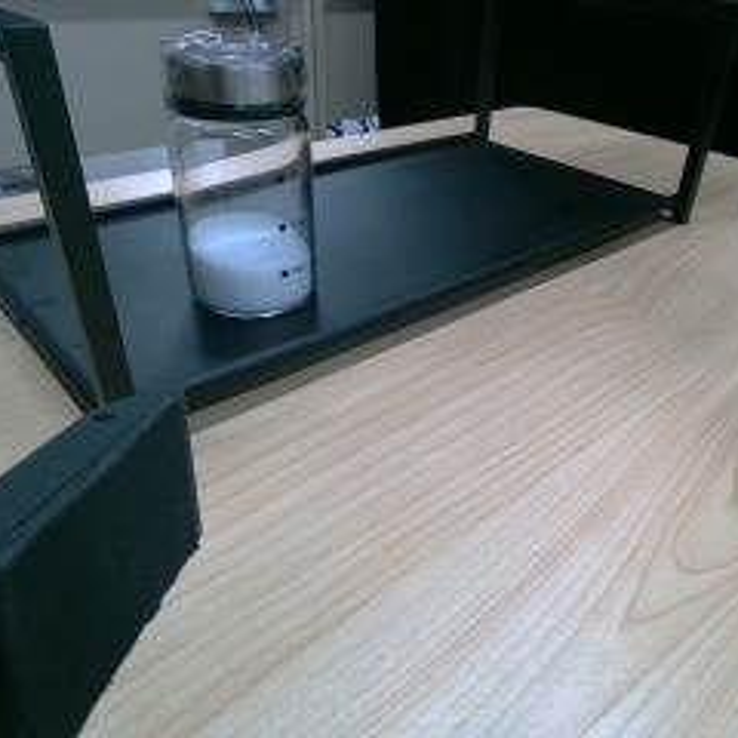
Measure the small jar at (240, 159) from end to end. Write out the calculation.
True span ≈ 12.0 cm
Edges: (232, 38), (251, 314)
Span in the image = √((251 − 232)² + (314 − 38)²) = 277 px
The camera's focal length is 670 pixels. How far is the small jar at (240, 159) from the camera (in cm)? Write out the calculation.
Depth = focal length × true span ÷ span in the image = 670 × 12.0 ÷ 277 = 29.0 cm
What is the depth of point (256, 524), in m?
0.23
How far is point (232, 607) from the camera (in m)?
0.20
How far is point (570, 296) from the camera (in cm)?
38.9
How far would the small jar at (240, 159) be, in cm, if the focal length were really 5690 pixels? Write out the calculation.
Depth = focal length × true span ÷ span in the image = 5690 × 12.0 ÷ 277 = 246.5 cm
